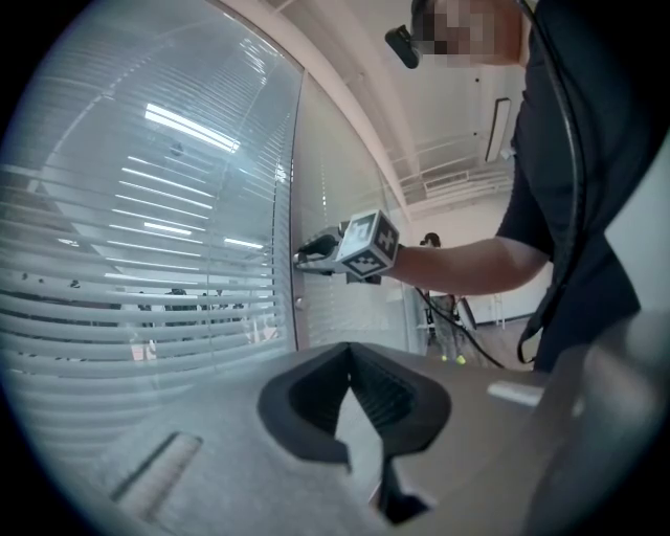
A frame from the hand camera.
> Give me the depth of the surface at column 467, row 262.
Along the camera's viewing axis, the surface at column 467, row 262 is 230 mm out.
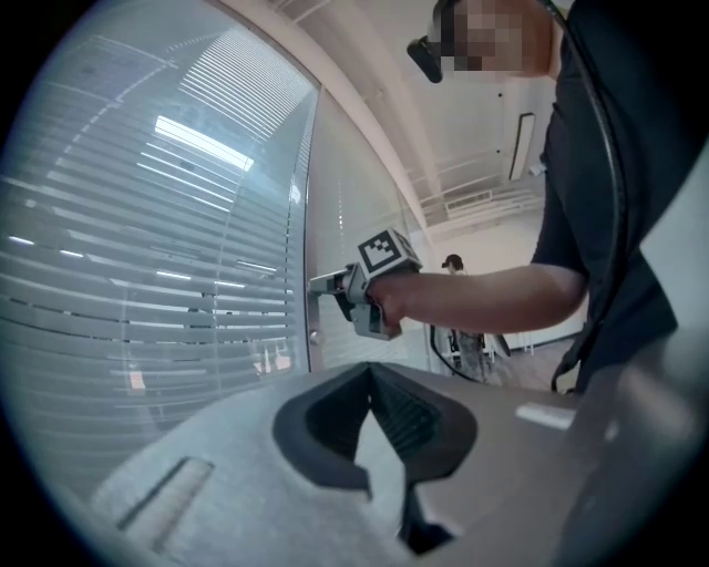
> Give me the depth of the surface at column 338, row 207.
Along the camera's viewing axis, the surface at column 338, row 207 is 553 mm out.
